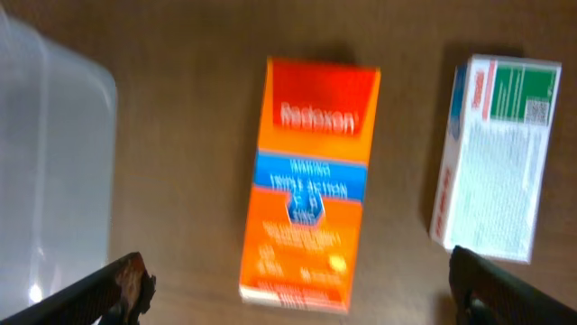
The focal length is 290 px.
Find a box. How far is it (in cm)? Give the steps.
Position in the image: (319, 103)
Endpoints: (292, 307), (324, 64)
Apparent size = √((324 - 292)² + (307 - 64)²) = 245 px
Physical size ≈ 15.0 cm
Distance = focal length × physical size / apparent size = 290 × 15.0 / 245 = 17.8 cm
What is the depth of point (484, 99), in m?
0.181
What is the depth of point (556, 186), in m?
0.200
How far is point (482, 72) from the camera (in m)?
0.181
